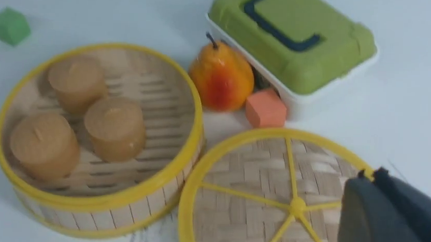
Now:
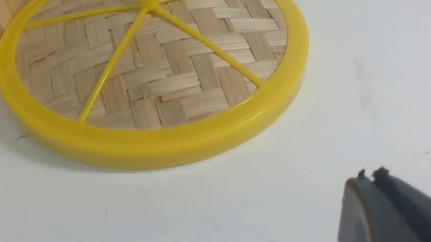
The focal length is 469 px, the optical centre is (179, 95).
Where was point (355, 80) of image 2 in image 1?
out of view
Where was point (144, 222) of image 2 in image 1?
out of view
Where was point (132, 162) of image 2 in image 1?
out of view
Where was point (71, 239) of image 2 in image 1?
out of view
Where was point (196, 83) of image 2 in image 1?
out of view
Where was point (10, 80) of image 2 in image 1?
[188, 238]
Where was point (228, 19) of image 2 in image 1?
hidden
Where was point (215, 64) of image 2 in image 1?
out of view
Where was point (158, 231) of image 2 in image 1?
out of view
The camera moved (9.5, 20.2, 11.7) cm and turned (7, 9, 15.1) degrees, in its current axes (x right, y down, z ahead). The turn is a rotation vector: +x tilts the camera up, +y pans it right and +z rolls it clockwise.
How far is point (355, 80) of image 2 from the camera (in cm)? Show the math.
Match in image 1: out of view, so can't triangulate
Depth by eye ≈ 31.1 cm
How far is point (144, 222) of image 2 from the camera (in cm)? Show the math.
Match in image 1: out of view, so can't triangulate
Depth by eye ≈ 26.0 cm
